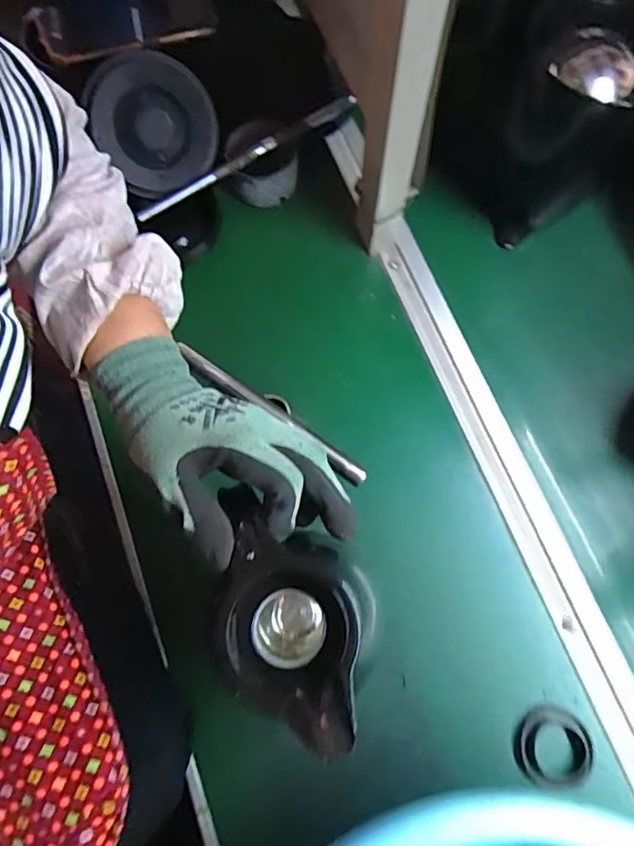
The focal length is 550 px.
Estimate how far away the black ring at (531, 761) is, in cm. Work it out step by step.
Endpoints: (553, 705), (553, 789)
Actual span ≈ 6.7 cm
Span in pixels = 789 - 705 = 84 px
Distance from the camera = focal length · actual span / span in pixels = 550 · 6.7 / 84 = 43.9 cm
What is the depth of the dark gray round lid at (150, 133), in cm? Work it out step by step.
Endpoints: (114, 55), (189, 182)
Actual span ≈ 13.7 cm
Span in pixels = √((189 - 114)² + (182 - 55)²) = 147 px
Distance from the camera = focal length · actual span / span in pixels = 550 · 13.7 / 147 = 51.3 cm
